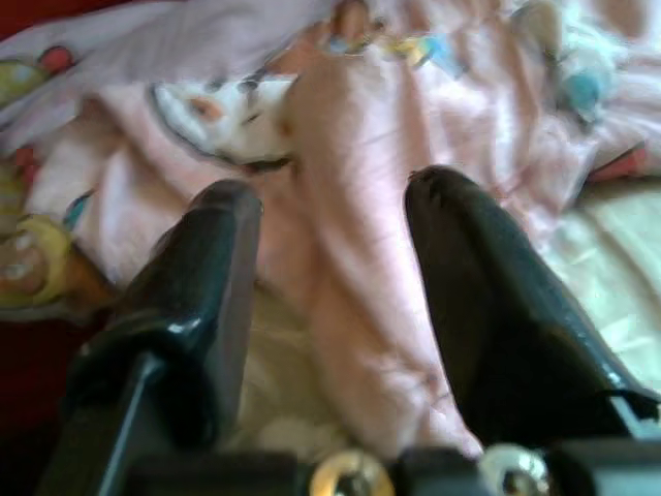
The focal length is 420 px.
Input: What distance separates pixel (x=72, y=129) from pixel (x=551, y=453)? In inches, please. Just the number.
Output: 15.1
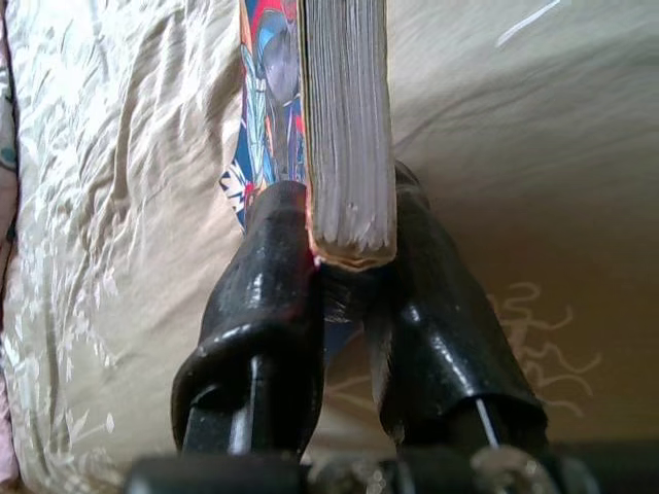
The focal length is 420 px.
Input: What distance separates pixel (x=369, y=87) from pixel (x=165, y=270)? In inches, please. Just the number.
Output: 13.7
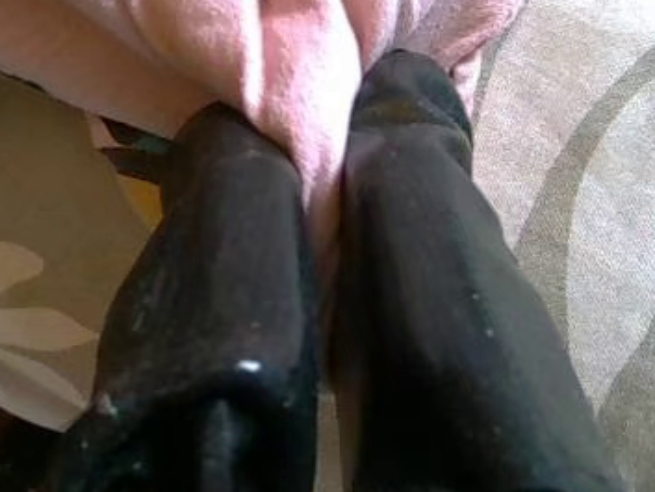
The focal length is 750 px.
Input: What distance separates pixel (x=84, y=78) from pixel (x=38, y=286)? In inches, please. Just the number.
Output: 1.8
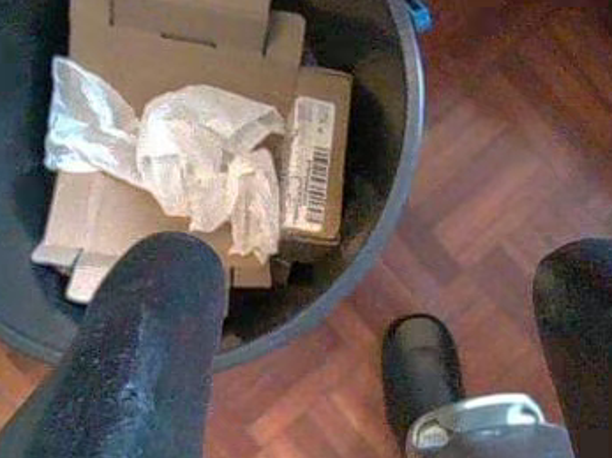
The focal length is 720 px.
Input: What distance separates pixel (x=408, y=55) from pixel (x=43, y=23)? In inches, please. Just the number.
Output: 10.5
